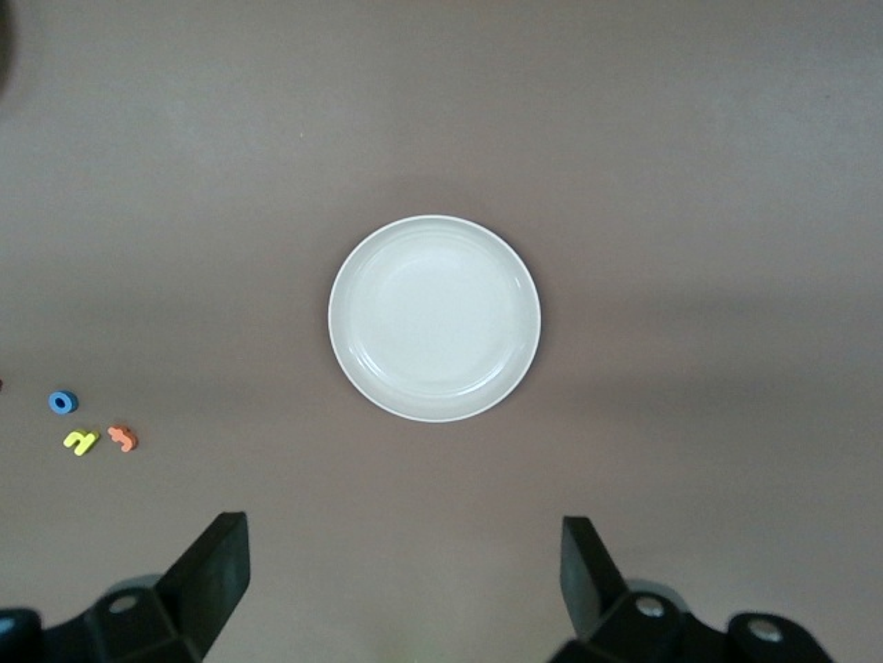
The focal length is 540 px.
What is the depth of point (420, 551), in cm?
59.1
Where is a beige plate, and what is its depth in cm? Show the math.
Pixel: (432, 318)
Endpoints: (327, 319), (541, 319)
Apparent size = 541 - 327 = 214 px
Physical size ~ 20.0 cm
Depth = focal length * physical size / apparent size = 540 * 20.0 / 214 = 50.5 cm
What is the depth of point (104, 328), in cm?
54.8
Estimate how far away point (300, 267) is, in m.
0.518
